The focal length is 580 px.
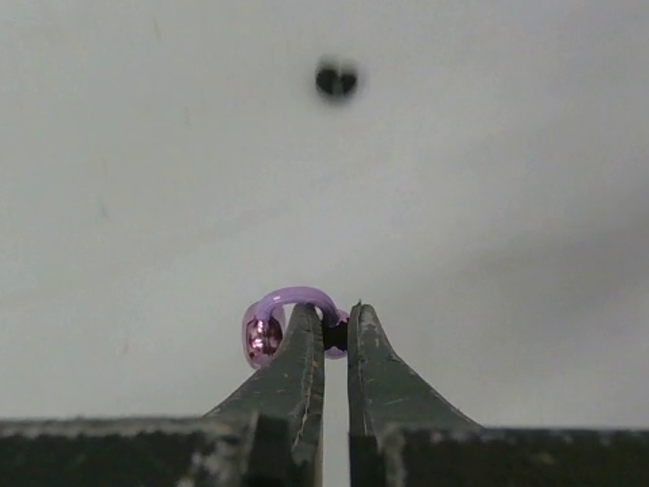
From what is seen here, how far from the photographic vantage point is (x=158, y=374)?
0.303 m

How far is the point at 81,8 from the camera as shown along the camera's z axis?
1.039 ft

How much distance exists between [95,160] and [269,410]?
26.1cm

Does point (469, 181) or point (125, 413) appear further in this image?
point (469, 181)

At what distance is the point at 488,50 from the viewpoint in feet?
1.330

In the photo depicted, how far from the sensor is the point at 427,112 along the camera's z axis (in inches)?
15.00

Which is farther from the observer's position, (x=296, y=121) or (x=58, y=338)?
(x=296, y=121)

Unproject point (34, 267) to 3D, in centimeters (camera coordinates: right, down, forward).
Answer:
(-14.3, 1.2, 29.1)

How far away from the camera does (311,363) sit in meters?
0.102

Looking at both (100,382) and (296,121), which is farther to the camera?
(296,121)

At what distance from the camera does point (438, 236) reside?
370 mm

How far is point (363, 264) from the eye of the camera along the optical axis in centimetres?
35.0

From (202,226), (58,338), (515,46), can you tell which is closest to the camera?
(58,338)

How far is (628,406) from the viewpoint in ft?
1.320

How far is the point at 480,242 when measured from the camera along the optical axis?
380mm

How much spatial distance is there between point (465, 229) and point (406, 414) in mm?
311

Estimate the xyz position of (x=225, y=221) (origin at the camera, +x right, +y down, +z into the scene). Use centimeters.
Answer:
(-5.5, -1.2, 32.6)

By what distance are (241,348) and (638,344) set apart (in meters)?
0.291

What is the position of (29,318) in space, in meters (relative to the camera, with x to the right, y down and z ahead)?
(-0.144, 0.037, 0.286)

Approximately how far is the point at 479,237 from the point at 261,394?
31.4 cm

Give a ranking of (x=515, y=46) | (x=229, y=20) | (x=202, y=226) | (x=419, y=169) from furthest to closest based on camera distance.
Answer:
(x=515, y=46)
(x=419, y=169)
(x=229, y=20)
(x=202, y=226)

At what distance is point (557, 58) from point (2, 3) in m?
0.361

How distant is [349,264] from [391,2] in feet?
0.584
